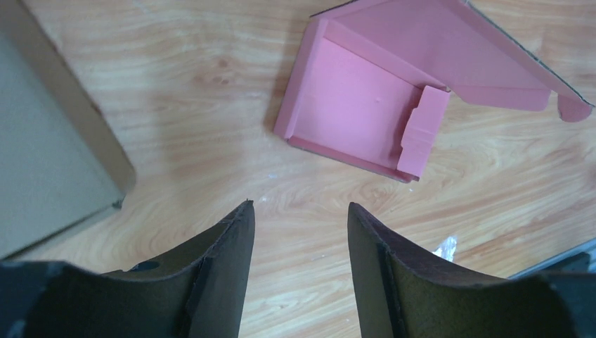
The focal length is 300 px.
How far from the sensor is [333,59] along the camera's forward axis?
8.98 inches

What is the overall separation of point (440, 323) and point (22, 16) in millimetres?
210

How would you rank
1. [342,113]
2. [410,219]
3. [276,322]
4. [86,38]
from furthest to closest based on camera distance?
[410,219] → [276,322] → [342,113] → [86,38]

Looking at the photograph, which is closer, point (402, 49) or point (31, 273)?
point (31, 273)

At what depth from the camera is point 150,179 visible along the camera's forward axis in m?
0.195

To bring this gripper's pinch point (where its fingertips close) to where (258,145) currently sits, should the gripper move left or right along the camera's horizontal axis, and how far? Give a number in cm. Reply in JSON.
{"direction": "left", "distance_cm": 3.1}

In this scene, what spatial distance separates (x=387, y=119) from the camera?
26.2 centimetres

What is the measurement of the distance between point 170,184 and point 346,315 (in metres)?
0.209

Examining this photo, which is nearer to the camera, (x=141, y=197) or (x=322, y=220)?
(x=141, y=197)

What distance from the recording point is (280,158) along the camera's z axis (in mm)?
229

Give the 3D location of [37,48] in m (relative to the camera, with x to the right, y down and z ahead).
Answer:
(-0.128, -0.059, 0.145)

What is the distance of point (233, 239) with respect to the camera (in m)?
0.101

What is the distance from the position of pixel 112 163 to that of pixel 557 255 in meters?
0.584

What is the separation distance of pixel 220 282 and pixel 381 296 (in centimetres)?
4.6

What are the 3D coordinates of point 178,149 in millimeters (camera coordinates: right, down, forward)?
(-82, -14, 198)

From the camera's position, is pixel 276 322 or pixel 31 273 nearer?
pixel 31 273

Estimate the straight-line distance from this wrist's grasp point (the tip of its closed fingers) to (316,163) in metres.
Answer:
0.098

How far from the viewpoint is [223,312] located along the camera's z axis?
9.0cm

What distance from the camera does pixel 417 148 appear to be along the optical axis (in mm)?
254

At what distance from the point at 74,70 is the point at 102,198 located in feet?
0.241

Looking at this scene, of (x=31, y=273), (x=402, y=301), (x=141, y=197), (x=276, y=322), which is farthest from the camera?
(x=276, y=322)

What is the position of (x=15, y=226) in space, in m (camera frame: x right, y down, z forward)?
(-0.138, 0.026, 0.143)

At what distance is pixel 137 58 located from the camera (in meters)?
0.176

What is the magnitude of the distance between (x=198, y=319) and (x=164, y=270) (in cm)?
1.4

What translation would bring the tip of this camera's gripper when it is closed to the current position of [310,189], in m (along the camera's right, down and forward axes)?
(0.007, -0.004, 0.097)

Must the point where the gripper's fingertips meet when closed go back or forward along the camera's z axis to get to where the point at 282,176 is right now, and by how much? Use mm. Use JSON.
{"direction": "forward", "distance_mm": 84}

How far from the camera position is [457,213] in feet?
1.092
